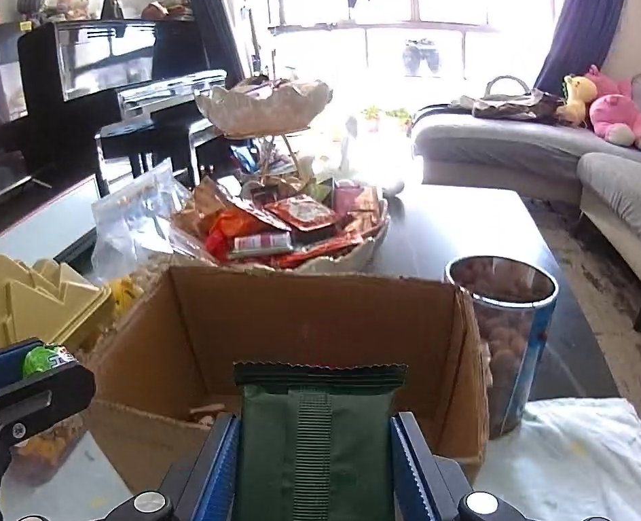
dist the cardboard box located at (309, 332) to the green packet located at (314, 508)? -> 23.6 cm.
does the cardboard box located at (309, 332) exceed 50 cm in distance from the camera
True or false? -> False.
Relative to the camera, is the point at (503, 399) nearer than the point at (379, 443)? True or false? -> False.
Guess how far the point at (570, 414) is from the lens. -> 33.4 cm.
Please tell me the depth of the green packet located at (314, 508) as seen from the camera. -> 8.8 cm.
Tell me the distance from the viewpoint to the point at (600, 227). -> 137.3 cm.
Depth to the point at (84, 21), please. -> 144.2 cm.
